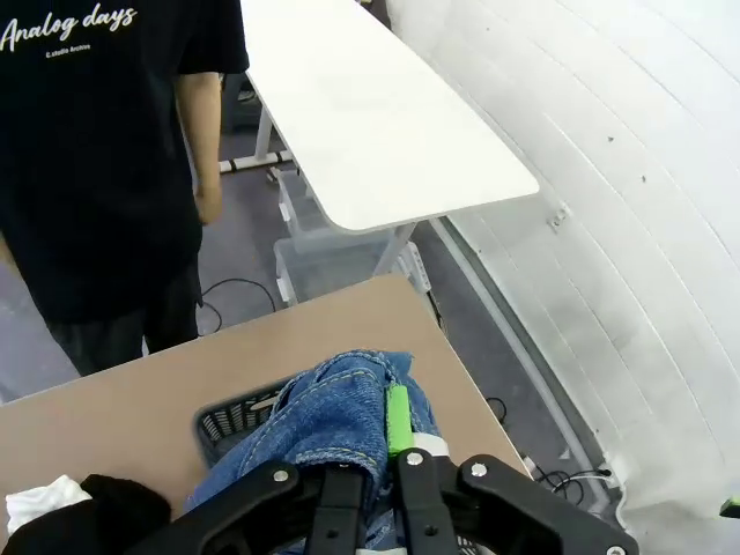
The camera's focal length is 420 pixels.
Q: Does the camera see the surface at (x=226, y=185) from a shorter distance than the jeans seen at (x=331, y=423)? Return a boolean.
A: False
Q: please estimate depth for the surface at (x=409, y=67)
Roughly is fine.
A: 119 cm.
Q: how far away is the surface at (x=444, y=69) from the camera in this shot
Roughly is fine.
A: 180 cm.
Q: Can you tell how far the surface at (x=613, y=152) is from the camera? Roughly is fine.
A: 123 cm.
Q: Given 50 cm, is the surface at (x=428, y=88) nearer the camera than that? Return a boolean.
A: False
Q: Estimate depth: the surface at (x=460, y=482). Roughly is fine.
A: 10 cm.
